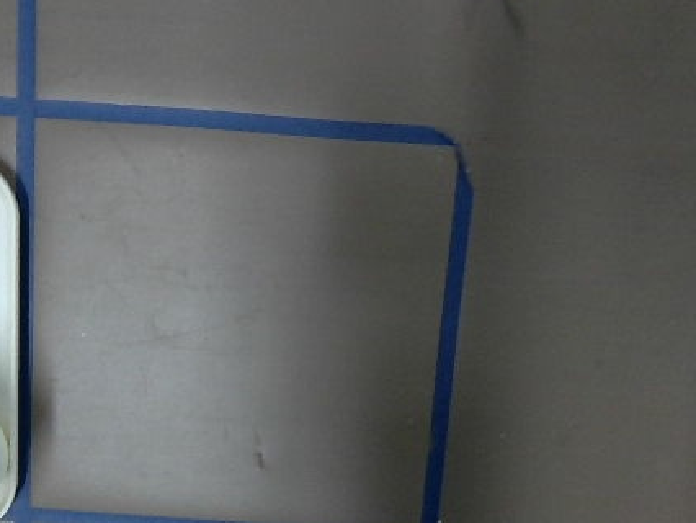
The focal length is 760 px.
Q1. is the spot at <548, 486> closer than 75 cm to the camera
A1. yes

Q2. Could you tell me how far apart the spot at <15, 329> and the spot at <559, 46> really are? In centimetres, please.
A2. 33.2 cm

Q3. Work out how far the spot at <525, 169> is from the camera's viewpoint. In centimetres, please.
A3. 42.3 cm

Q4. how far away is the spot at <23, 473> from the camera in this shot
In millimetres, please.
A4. 428 mm

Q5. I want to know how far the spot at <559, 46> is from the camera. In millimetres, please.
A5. 415 mm

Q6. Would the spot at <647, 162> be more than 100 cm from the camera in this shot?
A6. no

